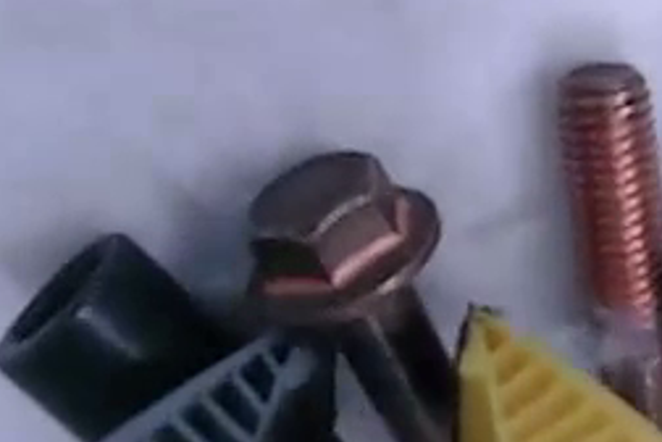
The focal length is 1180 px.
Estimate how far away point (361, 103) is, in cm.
12.1
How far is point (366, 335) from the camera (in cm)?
11.6
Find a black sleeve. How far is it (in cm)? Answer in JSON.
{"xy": [98, 335], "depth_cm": 11.2}
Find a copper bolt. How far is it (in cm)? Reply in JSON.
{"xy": [345, 232], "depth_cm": 11.0}
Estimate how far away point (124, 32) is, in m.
0.12
